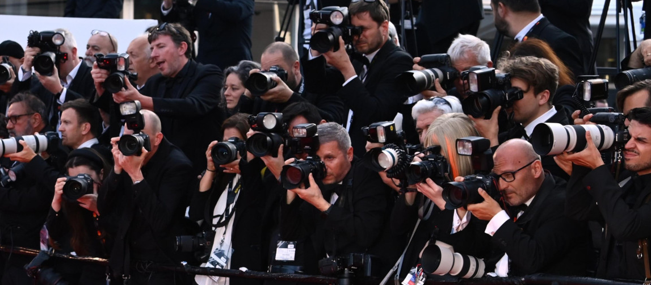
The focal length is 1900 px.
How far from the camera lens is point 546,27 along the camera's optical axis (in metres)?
11.0

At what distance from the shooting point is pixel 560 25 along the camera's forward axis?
12108 millimetres

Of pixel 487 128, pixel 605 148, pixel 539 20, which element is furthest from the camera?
pixel 539 20

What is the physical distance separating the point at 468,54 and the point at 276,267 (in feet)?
5.18

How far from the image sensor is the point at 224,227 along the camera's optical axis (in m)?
10.5

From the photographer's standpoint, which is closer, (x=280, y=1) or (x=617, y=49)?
(x=617, y=49)

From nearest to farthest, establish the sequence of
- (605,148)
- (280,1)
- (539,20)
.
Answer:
1. (605,148)
2. (539,20)
3. (280,1)

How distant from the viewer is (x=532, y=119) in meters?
8.92

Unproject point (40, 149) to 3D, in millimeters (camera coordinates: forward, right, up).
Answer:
(11985, -1802, -45)

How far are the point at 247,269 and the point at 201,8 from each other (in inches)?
142

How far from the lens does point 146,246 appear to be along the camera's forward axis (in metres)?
11.1

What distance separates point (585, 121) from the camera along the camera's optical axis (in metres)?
7.61

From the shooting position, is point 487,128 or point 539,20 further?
point 539,20

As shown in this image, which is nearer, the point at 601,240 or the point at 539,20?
the point at 601,240

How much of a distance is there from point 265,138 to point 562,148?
8.79 feet

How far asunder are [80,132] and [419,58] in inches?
116

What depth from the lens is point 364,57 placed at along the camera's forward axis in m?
10.7

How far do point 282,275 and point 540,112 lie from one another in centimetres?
160

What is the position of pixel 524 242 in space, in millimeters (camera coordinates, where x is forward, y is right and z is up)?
(7735, 811, -406)

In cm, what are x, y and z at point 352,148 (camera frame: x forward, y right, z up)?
(976, 14, -3)

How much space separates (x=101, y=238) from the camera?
11.6 metres

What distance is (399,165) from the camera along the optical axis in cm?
827

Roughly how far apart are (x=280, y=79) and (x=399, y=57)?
701mm
